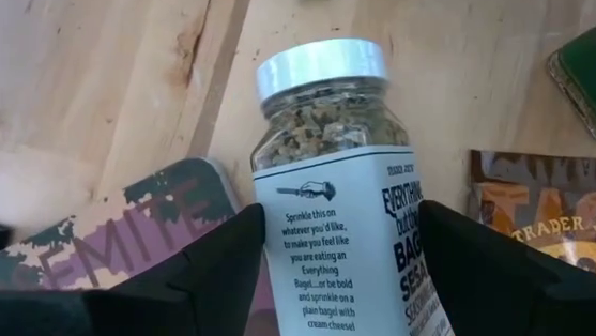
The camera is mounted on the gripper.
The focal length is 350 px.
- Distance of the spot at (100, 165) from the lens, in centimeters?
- Around 14.0 cm.
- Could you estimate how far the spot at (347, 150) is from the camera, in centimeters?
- Around 9.3 cm.
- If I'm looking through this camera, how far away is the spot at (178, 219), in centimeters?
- Around 13.0 cm.
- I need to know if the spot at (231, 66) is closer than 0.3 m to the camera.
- Yep.
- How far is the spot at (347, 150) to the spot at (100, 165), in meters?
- Around 0.104 m.
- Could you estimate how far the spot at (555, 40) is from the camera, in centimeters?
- Around 11.6 cm.
